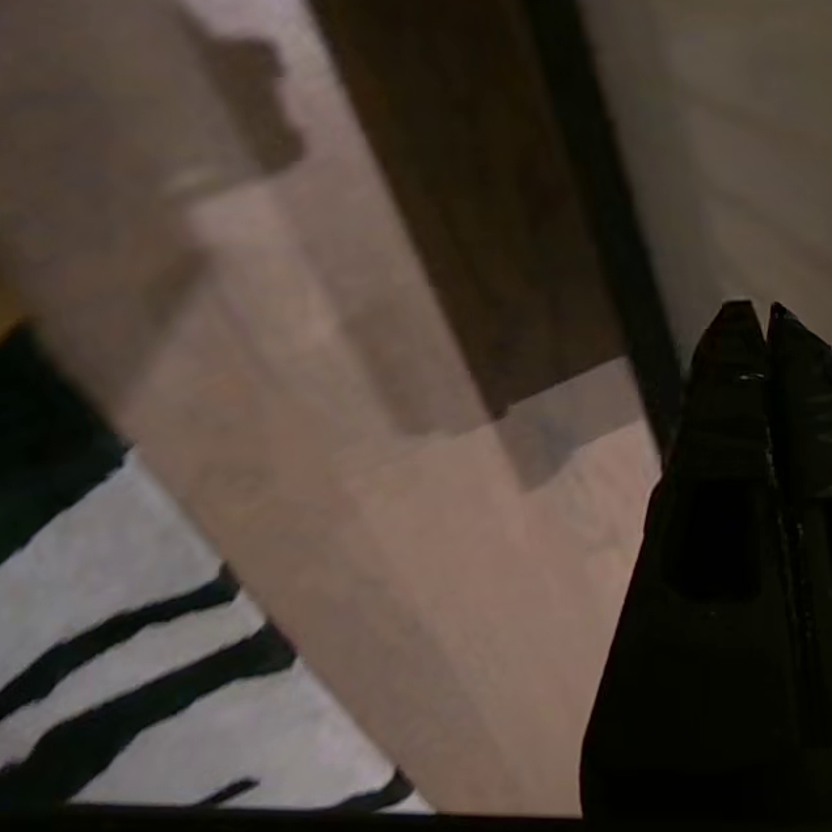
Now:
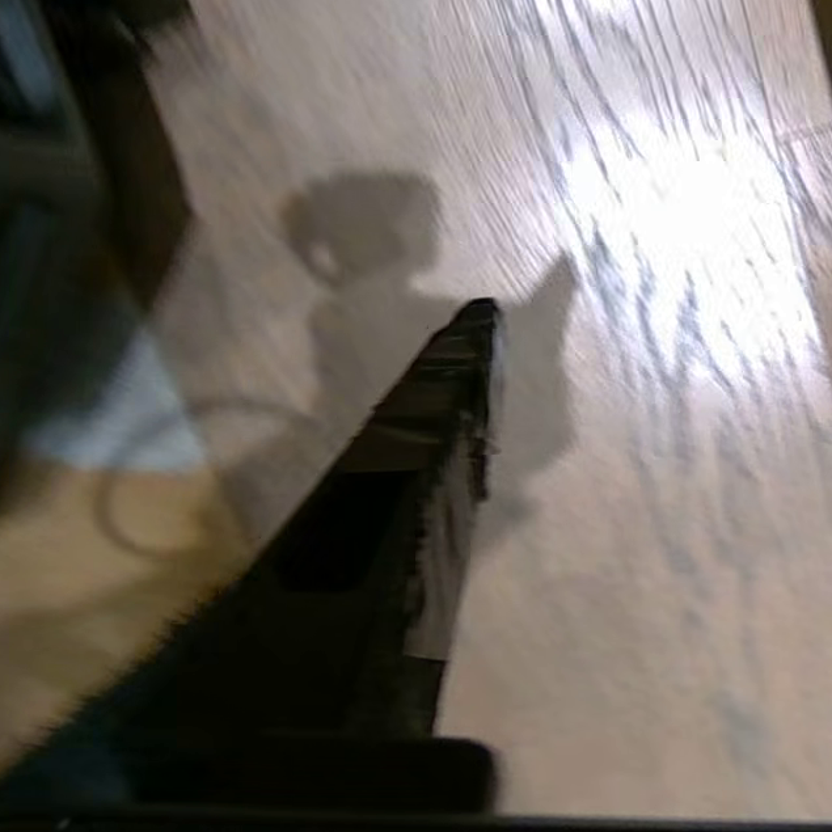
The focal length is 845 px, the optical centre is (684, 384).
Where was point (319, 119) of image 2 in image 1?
out of view
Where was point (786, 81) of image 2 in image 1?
out of view
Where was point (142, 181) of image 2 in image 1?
out of view
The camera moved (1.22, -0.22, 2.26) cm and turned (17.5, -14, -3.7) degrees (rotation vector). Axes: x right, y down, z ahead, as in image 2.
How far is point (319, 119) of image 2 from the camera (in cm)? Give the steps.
Same point in image 1: out of view, so can't triangulate
Depth: about 44.3 cm
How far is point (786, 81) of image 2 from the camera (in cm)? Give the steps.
Same point in image 1: out of view, so can't triangulate
Depth: about 48.0 cm
